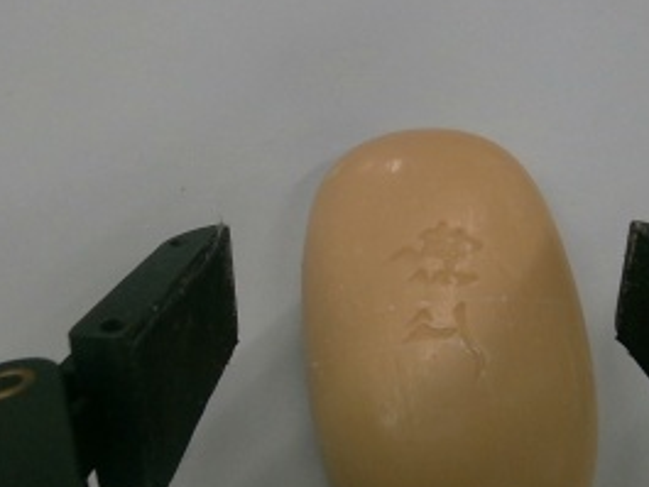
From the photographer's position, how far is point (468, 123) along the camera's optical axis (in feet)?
0.483

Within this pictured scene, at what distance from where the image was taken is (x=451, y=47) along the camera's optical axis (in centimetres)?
15.9

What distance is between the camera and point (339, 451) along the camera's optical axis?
10.0cm

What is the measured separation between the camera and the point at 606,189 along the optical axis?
5.29 inches

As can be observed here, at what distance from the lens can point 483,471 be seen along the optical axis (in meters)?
0.092

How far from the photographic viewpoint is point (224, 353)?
9.4cm

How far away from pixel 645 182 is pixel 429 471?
0.097 metres

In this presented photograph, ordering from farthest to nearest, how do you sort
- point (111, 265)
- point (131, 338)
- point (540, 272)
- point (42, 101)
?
1. point (42, 101)
2. point (111, 265)
3. point (540, 272)
4. point (131, 338)

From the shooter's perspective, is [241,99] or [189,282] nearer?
[189,282]

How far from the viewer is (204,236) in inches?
3.72

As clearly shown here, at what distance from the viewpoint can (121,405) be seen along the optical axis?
6.9 cm

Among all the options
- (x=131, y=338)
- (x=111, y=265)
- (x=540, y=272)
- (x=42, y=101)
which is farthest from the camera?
(x=42, y=101)

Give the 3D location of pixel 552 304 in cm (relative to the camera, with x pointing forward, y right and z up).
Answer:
(10.0, 4.5, -1.2)

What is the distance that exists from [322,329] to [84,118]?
4.06 inches

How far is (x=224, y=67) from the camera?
0.165 metres

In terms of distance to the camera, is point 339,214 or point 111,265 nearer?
point 339,214

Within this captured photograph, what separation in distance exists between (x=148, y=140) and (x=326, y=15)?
0.068 meters

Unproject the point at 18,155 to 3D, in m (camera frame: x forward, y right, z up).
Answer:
(0.159, -0.087, 0.025)

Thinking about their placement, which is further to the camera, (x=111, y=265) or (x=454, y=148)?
(x=111, y=265)

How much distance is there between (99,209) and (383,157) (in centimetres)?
7.9

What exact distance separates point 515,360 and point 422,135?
5.6 centimetres

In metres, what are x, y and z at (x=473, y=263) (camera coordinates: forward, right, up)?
(0.103, 0.030, -0.004)
